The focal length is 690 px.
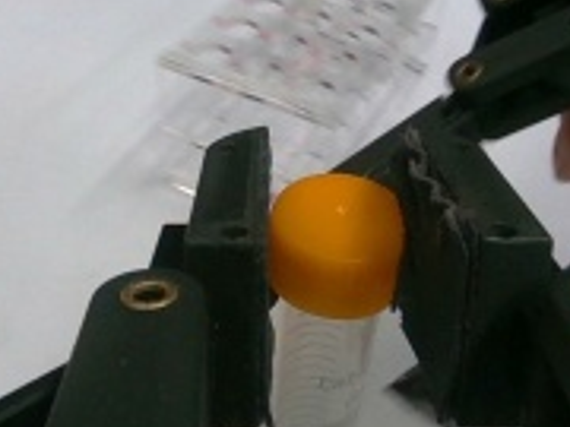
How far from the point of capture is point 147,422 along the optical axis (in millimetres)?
56

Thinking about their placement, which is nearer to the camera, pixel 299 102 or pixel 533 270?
pixel 533 270

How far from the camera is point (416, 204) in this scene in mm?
90

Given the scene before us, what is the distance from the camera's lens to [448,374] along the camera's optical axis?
3.27 inches

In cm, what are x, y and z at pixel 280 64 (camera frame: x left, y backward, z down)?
(0.2, -28.3, -6.2)

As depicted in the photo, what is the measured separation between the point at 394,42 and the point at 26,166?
7.20 inches

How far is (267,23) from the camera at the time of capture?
0.301 m

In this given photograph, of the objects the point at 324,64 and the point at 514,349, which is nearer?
the point at 514,349

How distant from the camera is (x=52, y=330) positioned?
10.63 inches

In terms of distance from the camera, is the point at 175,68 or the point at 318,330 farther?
the point at 175,68

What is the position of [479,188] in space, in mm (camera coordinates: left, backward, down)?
(-23, -83, -3)

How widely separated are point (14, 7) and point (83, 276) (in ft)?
0.727

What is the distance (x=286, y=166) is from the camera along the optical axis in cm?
31.1

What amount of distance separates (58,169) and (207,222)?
26.8cm

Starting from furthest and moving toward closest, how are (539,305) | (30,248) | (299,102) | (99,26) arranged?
1. (99,26)
2. (30,248)
3. (299,102)
4. (539,305)

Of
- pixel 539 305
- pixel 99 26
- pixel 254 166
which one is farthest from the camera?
pixel 99 26

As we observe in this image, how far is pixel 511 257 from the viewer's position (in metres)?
0.073

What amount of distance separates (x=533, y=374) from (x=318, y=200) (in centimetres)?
3.3

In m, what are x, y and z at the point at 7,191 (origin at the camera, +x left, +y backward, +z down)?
(0.129, -0.317, -0.011)

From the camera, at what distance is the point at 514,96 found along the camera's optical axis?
15.0 cm

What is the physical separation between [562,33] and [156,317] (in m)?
0.112

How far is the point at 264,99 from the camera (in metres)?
0.266
